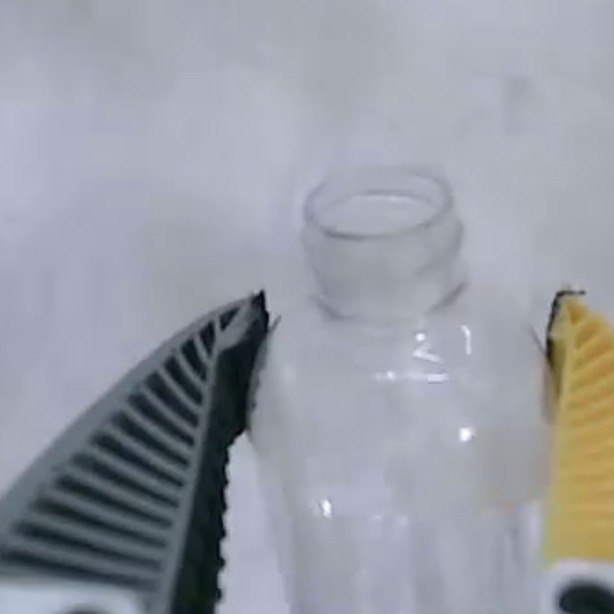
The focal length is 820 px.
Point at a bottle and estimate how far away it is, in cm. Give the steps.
Pixel: (401, 430)
Endpoints: (254, 400), (541, 400)
Apparent span = 541 − 254 = 287 px
Physical span ≈ 4.0 cm
Depth = focal length × physical span / apparent span = 820 × 4.0 / 287 = 11.4 cm
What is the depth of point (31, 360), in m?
0.18
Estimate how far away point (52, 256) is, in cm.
16.8
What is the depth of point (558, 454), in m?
0.10
